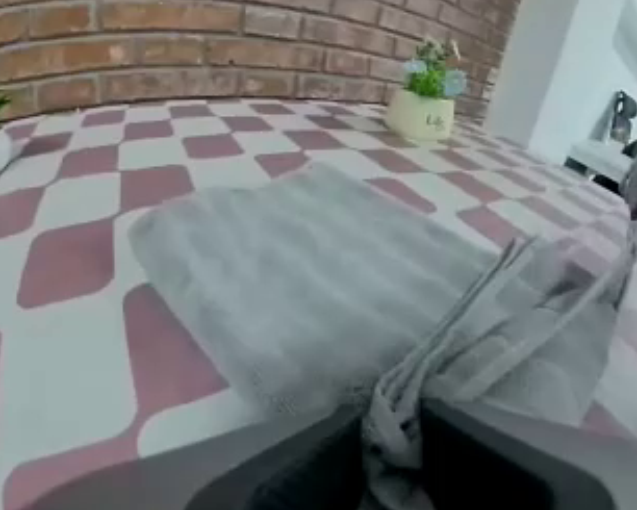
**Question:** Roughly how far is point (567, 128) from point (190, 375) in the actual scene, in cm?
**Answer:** 134.9 cm

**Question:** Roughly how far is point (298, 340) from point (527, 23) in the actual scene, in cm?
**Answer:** 116.2 cm

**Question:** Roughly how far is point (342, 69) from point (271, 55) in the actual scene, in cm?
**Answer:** 17.0 cm

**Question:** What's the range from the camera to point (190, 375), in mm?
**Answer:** 142 mm

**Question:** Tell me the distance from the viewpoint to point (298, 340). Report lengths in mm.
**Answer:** 146 mm

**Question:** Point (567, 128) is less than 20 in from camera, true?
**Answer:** no

